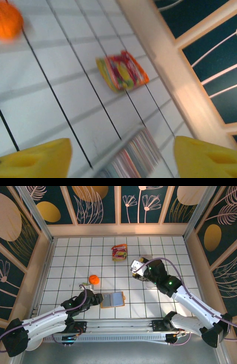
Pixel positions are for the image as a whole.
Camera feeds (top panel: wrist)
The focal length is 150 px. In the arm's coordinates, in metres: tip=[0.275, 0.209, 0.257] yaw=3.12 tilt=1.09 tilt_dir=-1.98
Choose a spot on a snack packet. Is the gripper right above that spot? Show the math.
Snack packet: at (122, 72)
Spot straight below the gripper: (44, 162)
Offset right in the image ≈ 0.142 m
Offset up in the image ≈ 0.226 m
Image right, in the arm's axes = (cos(yaw), sin(yaw)) = (cos(3.12), sin(3.12)) = (-1.000, 0.022)
Image up, in the arm's axes = (-sin(yaw), cos(yaw)) = (-0.022, -1.000)
Move = offset right * image right + offset up * image up = 0.142 * (-1.000, 0.022) + 0.226 * (-0.022, -1.000) = (-0.147, -0.223) m
Target = tip + move = (0.275, 0.209) + (-0.147, -0.223) = (0.128, -0.014) m
Length of the move = sqrt((-0.147)^2 + (-0.223)^2) = 0.267 m
Lined up (within 0.02 m)? 0.267 >= 0.02, so no
